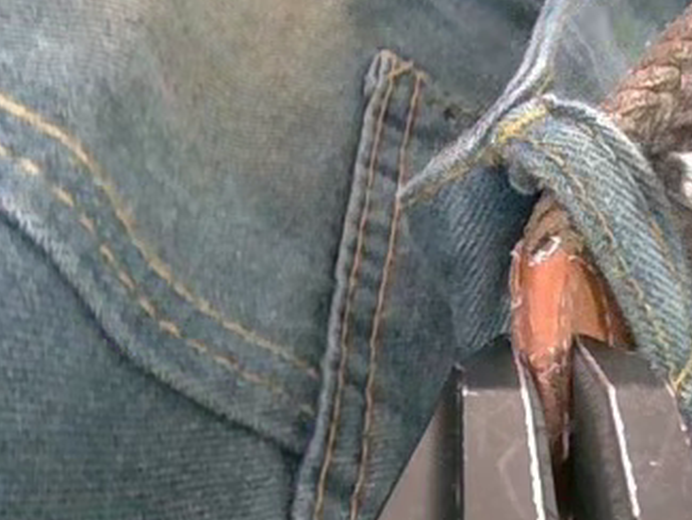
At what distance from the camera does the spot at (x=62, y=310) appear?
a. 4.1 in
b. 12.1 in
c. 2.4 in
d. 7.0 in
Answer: a
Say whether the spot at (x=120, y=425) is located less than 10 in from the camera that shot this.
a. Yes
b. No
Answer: a
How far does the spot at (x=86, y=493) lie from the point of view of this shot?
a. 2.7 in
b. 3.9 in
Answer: b
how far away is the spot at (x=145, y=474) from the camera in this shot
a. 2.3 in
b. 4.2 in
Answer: b
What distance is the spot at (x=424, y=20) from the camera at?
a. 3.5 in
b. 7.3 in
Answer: b
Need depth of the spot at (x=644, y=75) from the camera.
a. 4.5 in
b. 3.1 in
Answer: a
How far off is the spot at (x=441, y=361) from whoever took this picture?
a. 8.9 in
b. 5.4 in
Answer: b
